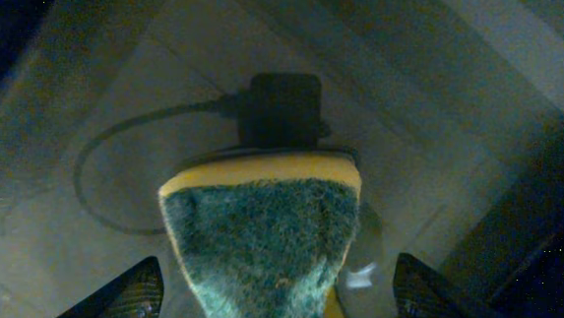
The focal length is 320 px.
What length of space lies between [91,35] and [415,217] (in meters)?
0.117

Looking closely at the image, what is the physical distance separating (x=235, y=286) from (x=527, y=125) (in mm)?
103

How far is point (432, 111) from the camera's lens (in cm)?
10.1

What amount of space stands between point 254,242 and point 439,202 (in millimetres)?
66

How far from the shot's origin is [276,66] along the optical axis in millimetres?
98

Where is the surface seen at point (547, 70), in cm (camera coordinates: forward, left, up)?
(10.0, -8.4, 2.8)

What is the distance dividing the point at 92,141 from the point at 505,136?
133 millimetres

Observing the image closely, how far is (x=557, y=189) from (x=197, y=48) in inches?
4.97

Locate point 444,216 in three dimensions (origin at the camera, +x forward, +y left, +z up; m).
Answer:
(0.107, -0.054, -0.019)

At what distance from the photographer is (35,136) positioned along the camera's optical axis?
10.0 centimetres

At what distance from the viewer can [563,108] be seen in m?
0.102

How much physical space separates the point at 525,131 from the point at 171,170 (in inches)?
4.52

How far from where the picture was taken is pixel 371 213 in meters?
0.106

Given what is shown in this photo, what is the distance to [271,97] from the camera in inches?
3.90

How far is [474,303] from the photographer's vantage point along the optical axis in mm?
65

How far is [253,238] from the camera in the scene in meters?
0.077

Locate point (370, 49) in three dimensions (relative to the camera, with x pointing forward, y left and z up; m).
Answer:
(0.098, -0.027, 0.033)

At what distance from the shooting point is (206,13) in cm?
9.5
